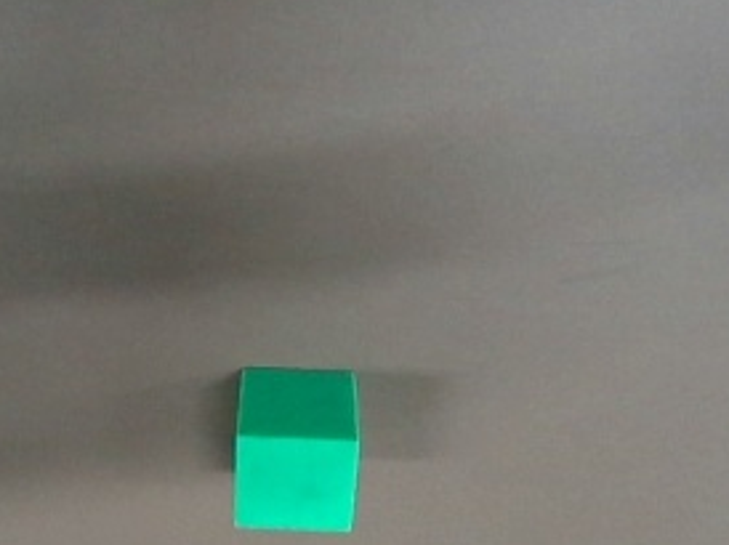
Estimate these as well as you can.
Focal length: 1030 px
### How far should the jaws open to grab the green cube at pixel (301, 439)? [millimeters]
36 millimeters.

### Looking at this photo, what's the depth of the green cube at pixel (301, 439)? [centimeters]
29.9 centimeters.

